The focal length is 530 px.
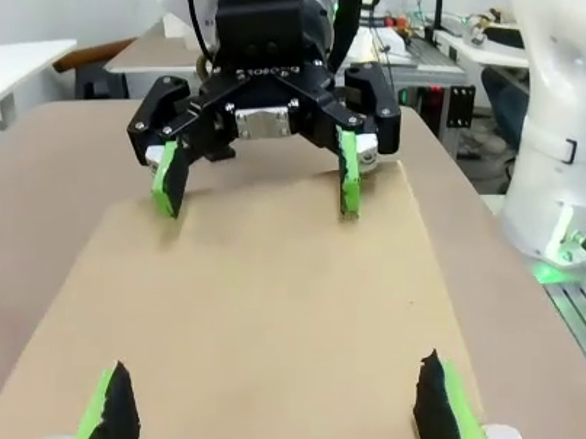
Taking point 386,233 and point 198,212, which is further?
point 198,212

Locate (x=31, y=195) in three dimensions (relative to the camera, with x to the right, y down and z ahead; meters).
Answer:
(-0.269, -0.025, 0.498)

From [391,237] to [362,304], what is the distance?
5.0cm

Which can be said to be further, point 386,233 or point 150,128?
point 150,128

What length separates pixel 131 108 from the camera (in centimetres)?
72.9

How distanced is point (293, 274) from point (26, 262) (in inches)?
10.97

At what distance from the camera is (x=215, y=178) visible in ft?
1.808

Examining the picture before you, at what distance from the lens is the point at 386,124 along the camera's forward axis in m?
0.277

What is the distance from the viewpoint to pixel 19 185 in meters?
0.516

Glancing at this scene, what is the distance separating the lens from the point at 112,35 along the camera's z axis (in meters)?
2.976

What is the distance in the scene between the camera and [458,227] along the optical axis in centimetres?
49.1

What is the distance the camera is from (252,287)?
230 millimetres

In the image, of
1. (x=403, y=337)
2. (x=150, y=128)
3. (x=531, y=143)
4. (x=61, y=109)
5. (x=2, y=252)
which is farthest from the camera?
(x=61, y=109)

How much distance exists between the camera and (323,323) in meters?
0.207

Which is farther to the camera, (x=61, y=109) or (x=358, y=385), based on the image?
(x=61, y=109)

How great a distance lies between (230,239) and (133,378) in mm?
101

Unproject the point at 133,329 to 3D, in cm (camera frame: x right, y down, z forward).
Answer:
(-6.6, 4.6, 20.8)

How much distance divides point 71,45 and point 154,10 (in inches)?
79.02

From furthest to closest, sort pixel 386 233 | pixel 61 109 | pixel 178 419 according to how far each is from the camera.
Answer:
1. pixel 61 109
2. pixel 386 233
3. pixel 178 419

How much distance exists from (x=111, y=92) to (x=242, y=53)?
2.768m

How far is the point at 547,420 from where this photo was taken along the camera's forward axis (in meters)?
0.294

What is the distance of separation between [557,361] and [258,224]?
9.51 inches

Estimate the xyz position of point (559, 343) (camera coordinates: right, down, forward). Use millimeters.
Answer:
(201, 92, 356)
